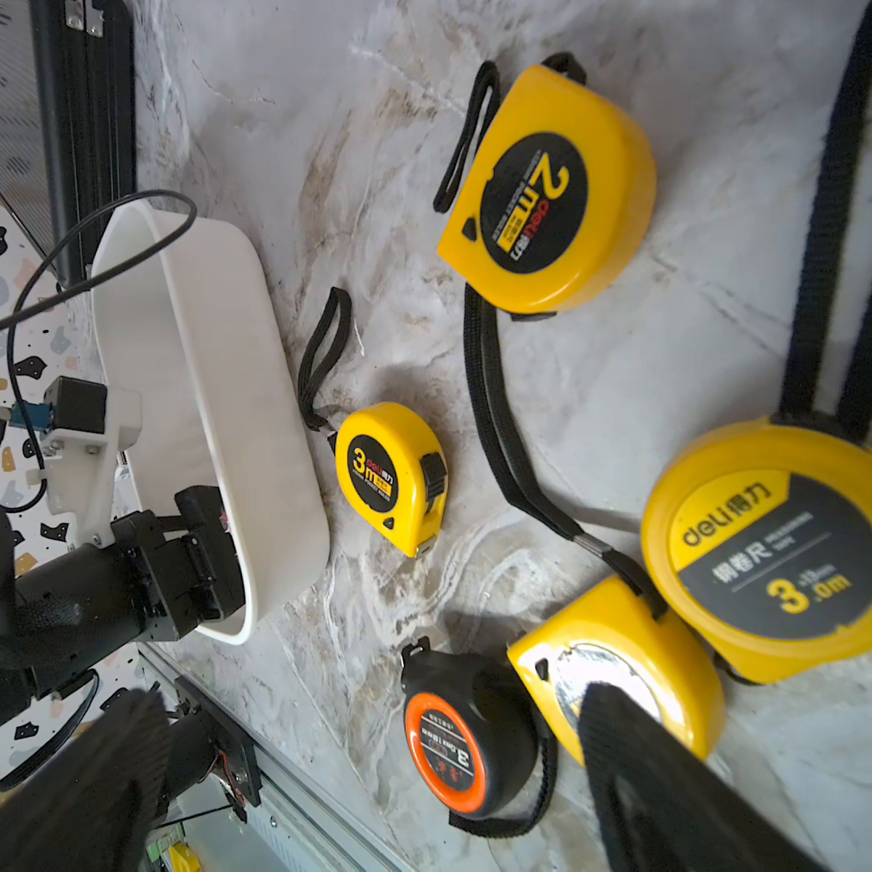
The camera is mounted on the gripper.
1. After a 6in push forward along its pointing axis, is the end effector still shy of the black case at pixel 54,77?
yes
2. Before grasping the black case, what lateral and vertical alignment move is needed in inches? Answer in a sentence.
Lining the jaws up with the black case requires a translation of 9.0in to the left and 5.6in up.
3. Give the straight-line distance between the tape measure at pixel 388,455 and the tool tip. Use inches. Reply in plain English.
Distance from the fingertips to the tape measure at pixel 388,455: 4.7in.
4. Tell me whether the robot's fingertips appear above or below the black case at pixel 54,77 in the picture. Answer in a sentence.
In the picture, the robot's fingertips are below the black case at pixel 54,77.
